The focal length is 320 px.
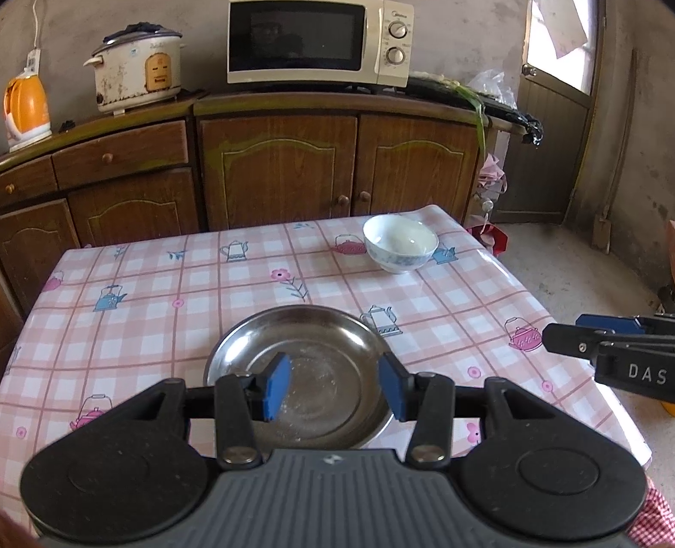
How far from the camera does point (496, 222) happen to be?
173.9cm

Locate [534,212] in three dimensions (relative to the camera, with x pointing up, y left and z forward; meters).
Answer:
(0.418, -1.289, 1.781)

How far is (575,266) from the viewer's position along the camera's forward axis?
4.814 ft

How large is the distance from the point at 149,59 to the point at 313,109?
1.583ft

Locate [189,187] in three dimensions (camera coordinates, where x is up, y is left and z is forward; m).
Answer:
(0.214, 0.359, 0.695)

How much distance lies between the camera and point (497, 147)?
1.330 meters

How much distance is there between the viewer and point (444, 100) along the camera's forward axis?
763 mm

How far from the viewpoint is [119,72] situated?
564 mm

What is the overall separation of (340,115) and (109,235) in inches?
26.46

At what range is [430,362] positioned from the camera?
38.2 cm

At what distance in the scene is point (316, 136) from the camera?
0.699m

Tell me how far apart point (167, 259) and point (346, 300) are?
33.3 centimetres

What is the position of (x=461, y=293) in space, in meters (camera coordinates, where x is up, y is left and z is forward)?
(-0.030, -0.205, 0.499)

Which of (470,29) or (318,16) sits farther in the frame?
(470,29)

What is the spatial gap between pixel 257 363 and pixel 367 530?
1.127 ft

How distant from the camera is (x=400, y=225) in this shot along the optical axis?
57.3 cm

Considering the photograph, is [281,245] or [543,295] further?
[543,295]

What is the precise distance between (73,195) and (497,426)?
924 mm

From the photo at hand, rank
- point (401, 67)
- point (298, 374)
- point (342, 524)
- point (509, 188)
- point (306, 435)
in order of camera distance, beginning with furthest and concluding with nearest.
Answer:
point (509, 188)
point (401, 67)
point (298, 374)
point (306, 435)
point (342, 524)

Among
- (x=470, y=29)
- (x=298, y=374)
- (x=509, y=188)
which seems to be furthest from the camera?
(x=509, y=188)

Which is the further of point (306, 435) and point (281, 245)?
point (281, 245)

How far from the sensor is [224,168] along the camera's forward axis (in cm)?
68.8

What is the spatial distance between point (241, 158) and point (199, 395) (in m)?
0.697
